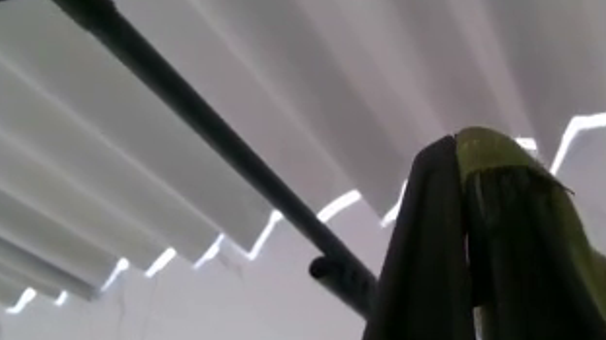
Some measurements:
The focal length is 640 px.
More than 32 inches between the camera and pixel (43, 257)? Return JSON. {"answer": true}
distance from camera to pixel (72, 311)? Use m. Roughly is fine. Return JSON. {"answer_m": 1.95}
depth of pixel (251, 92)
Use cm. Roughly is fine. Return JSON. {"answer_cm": 132}
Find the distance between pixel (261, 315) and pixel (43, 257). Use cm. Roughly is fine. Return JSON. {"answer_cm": 65}
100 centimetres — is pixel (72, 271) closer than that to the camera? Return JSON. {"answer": false}
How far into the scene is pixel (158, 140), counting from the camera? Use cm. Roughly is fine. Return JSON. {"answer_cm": 146}
